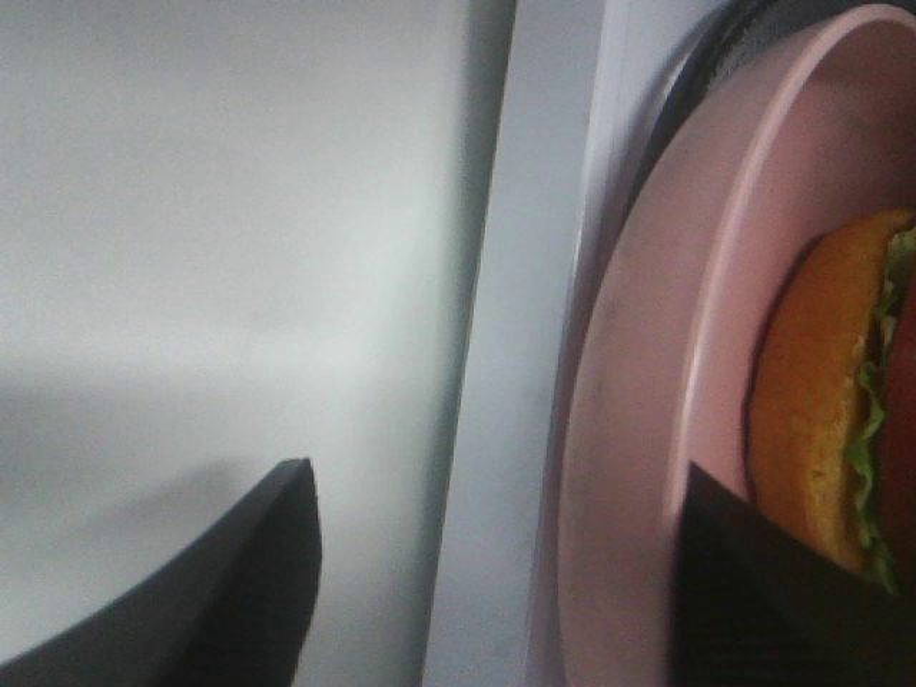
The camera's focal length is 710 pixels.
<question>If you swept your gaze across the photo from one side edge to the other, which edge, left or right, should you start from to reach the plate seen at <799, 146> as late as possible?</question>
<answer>Left.</answer>
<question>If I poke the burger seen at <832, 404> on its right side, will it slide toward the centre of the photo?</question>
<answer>Yes.</answer>
